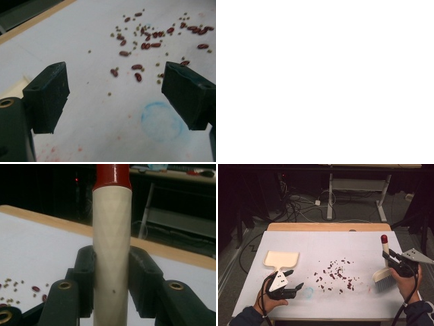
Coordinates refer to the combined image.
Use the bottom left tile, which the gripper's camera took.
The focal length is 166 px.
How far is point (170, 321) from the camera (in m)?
0.067
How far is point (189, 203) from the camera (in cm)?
138.7
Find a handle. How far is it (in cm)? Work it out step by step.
Position in the image: (111, 258)
Opposite edges: (97, 255), (128, 255)
Size in the image = 128 - 97 = 31 px
Real size ≈ 1.8 cm
Distance = focal length * real size / size in the image = 166 * 1.8 / 31 = 9.6 cm
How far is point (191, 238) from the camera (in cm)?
164.2
